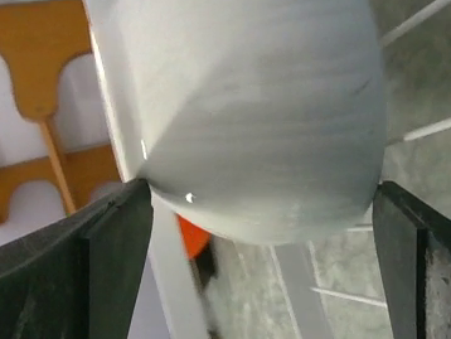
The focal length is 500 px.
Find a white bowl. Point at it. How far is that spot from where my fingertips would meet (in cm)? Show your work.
Where the fingertips would meet: at (271, 184), depth ≈ 14.9 cm
White bowl: at (245, 25), depth ≈ 12.5 cm
Ahead = object depth − fingertip depth = 12.5 − 14.9 = -2.4 cm
Right of the fingertips ≈ -0.6 cm
Down from the fingertips ≈ -4.3 cm
Total distance = √(ahead² + right² + down²) = √((-2.4)² + (-0.6)² + (-4.3)²) = 5.0 cm
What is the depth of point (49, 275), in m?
0.08
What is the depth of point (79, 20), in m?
0.58
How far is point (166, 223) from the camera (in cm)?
20.7
